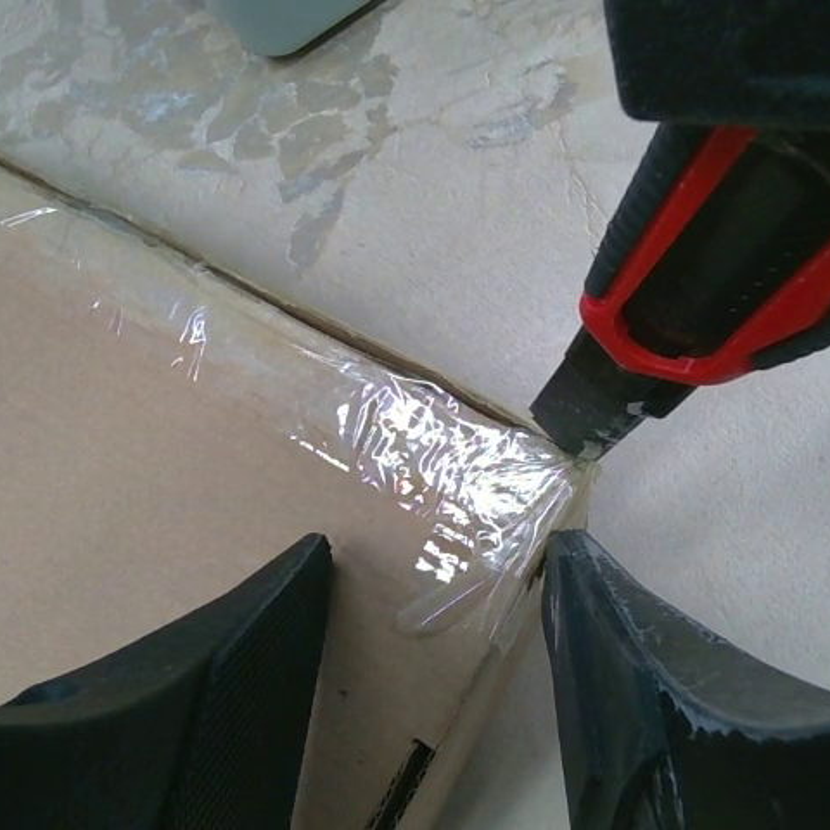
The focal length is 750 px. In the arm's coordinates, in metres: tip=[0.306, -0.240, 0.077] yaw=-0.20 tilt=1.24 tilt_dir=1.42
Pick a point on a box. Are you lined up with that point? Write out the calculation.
Box: at (56, 431)
Spot straight below the gripper: (447, 543)
Gap right in the picture ≈ -0.087 m
Gap up in the picture ≈ 0.025 m
Picture right, in the arm's axes = (cos(yaw), sin(yaw)) = (cos(-0.20), sin(-0.20)) = (0.980, -0.199)
Picture up, in the arm's axes = (-sin(yaw), cos(yaw)) = (0.199, 0.980)
Move = gap right * picture right + gap up * picture up = -0.087 * (0.980, -0.199) + 0.025 * (0.199, 0.980) = (-0.080, 0.042) m
New position = tip + move = (0.306, -0.240) + (-0.080, 0.042) = (0.226, -0.198) m
Distance to move = sqrt((-0.080)^2 + 0.042^2) = 0.090 m
Lined up (within 0.02 m)? 0.090 >= 0.02, so no
